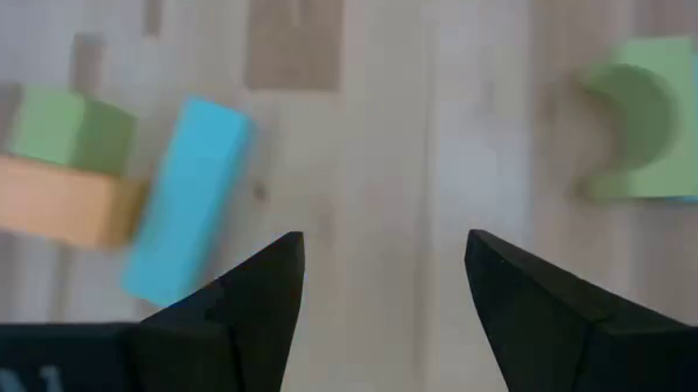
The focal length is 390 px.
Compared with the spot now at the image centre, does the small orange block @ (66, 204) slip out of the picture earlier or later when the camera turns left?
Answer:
Later
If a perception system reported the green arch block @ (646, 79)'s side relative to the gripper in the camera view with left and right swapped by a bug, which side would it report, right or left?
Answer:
Left
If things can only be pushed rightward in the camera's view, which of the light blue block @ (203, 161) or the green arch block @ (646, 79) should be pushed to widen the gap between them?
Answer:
The green arch block
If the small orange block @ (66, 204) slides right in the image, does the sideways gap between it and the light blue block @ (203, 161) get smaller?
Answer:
Yes
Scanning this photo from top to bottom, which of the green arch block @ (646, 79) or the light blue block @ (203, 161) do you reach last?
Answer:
The light blue block
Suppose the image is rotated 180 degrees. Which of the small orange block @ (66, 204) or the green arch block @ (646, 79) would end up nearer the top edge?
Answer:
The small orange block
